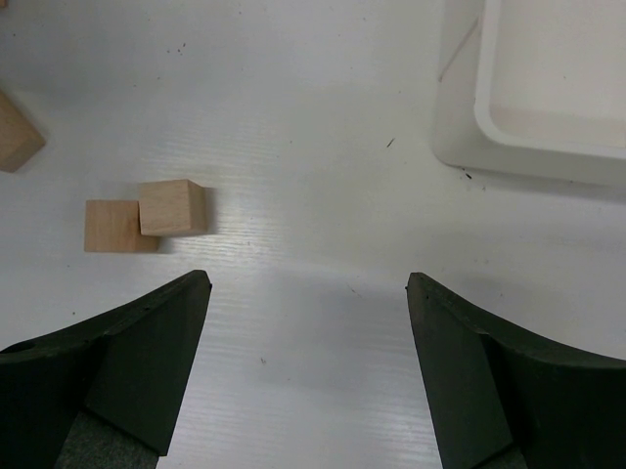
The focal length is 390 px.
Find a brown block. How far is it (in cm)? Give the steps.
Pixel: (111, 220)
Edges: (121, 200), (121, 251)
Size in the image = 251 - 200 = 51 px
True size ≈ 2.9 cm
Distance = focal length · true size / size in the image = 390 · 2.9 / 51 = 22.2 cm
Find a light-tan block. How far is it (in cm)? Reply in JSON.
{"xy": [21, 139], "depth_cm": 23.3}
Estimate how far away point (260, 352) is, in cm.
24.1
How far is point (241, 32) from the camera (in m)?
0.251
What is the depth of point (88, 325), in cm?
9.0
